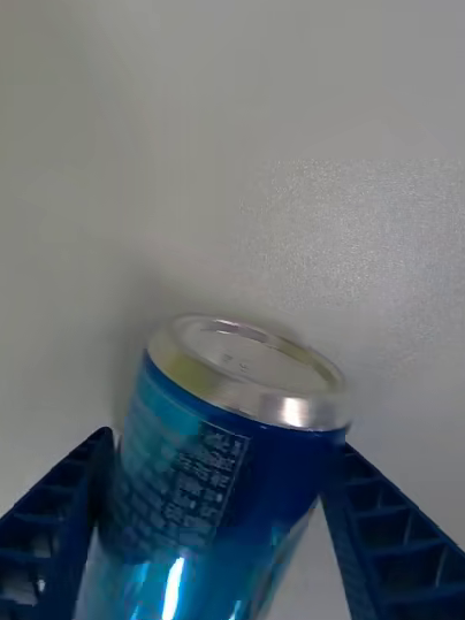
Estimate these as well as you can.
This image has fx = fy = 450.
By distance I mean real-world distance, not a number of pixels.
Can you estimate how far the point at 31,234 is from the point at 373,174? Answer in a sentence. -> The Euclidean distance from the point at 373,174 to the point at 31,234 measures 10.2 cm.
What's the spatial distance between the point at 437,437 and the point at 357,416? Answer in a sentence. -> The estimated distance from the point at 357,416 to the point at 437,437 is 2.6 cm.
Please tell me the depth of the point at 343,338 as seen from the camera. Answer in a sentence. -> From where the picture was taken, the point at 343,338 is about 14.0 cm away.
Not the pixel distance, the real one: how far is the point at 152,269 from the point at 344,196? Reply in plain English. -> Straight-line distance, the point at 152,269 to the point at 344,196: 6.0 cm.
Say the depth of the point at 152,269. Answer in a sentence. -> The point at 152,269 sits 13.7 cm from the camera.
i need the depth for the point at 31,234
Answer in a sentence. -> The distance between the lens and the point at 31,234 is 13.5 cm.
